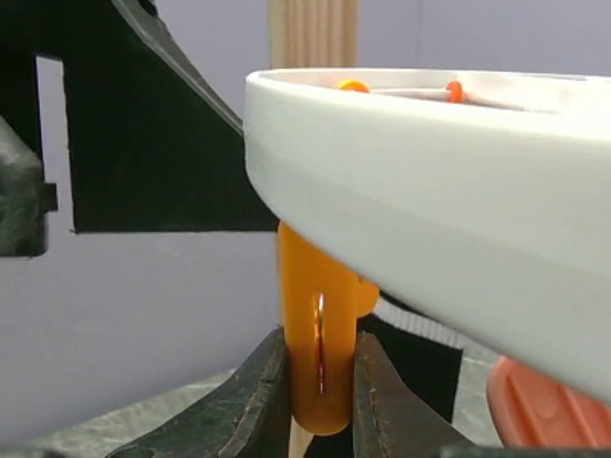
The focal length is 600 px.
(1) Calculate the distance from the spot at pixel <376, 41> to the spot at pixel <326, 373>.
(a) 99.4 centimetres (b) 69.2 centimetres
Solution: b
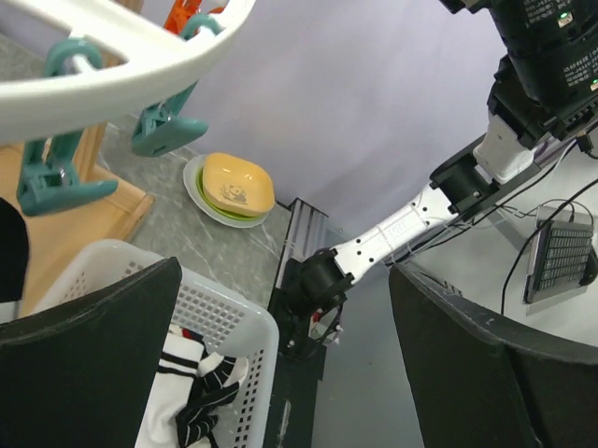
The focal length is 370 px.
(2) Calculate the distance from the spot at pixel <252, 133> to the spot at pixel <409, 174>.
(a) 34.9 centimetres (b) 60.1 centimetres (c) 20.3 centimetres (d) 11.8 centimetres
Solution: a
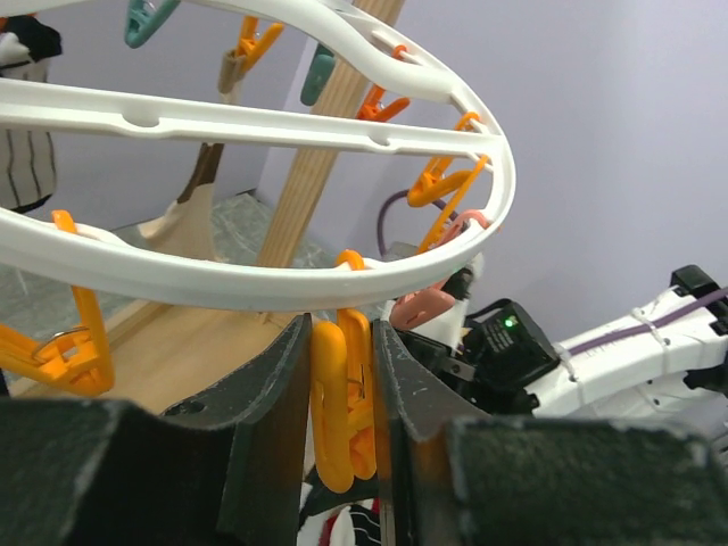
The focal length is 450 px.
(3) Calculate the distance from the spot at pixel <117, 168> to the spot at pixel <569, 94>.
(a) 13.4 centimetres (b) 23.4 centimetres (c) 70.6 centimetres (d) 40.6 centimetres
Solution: c
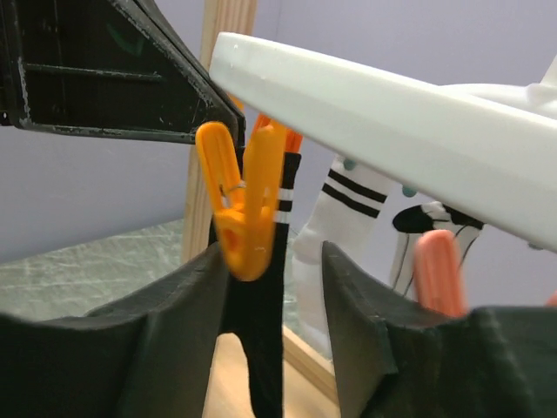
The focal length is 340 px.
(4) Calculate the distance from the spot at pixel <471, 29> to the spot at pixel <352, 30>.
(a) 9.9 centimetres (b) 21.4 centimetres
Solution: b
